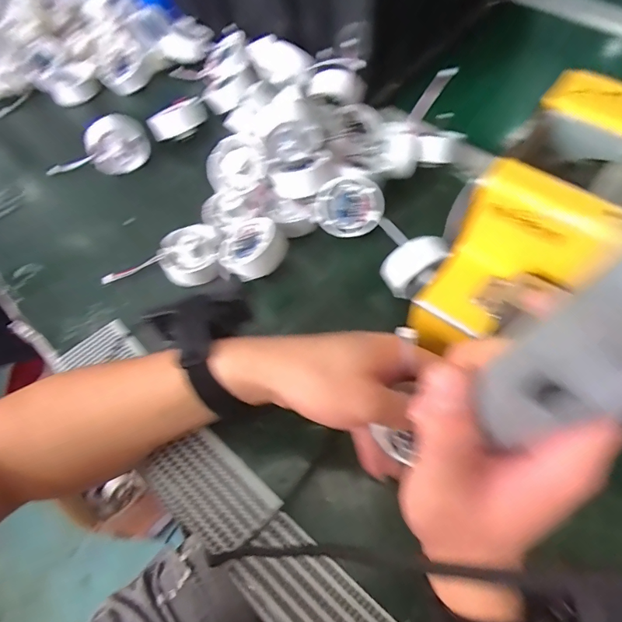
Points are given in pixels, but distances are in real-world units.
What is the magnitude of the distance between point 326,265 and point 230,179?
130 mm

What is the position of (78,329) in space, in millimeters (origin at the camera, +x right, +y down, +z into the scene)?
(-213, 17, 398)

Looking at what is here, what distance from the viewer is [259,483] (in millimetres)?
315

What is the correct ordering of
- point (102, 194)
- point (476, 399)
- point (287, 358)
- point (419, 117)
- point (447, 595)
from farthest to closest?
point (102, 194) > point (419, 117) > point (287, 358) > point (447, 595) > point (476, 399)

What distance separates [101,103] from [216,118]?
198 mm

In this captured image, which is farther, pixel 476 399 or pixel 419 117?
pixel 419 117

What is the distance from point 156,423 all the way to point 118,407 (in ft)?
0.085

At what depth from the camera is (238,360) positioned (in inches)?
10.38

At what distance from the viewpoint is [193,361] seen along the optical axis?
271mm

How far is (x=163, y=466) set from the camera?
325mm

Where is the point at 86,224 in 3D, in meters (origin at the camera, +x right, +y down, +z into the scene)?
(-0.303, -0.117, 0.587)

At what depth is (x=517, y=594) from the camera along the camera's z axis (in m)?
0.192

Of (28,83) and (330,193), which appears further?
(28,83)

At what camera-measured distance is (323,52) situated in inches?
18.61

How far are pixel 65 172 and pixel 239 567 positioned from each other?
461mm

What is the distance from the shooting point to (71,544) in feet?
3.170

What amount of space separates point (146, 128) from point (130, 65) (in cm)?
14.0

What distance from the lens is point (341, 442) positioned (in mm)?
324

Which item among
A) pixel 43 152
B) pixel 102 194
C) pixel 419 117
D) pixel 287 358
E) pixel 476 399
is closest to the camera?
pixel 476 399

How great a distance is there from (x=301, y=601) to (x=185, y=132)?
0.470 m

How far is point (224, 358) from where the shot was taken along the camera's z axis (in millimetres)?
267

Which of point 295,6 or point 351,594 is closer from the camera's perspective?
point 351,594

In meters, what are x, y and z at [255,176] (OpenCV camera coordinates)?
(-0.053, -0.128, 0.412)
